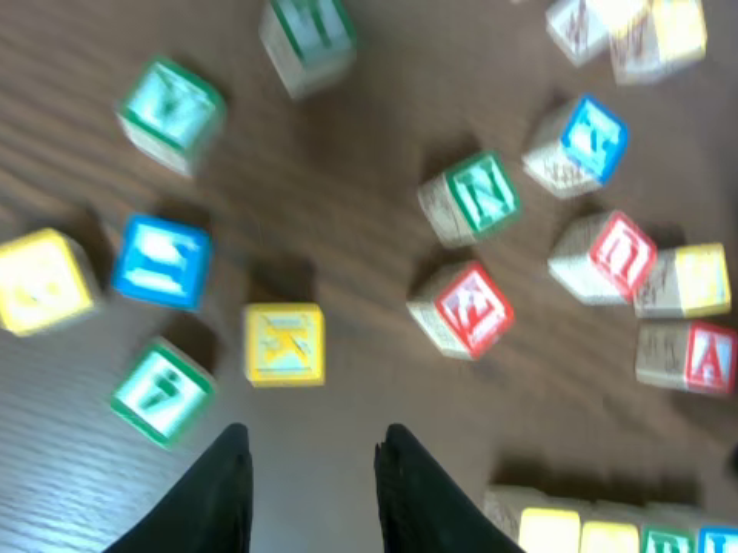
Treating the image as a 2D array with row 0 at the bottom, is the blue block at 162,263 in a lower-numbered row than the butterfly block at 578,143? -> yes
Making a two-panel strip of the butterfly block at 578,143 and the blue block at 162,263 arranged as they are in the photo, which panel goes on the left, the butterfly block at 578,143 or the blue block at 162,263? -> the blue block
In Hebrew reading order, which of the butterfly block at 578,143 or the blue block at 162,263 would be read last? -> the blue block
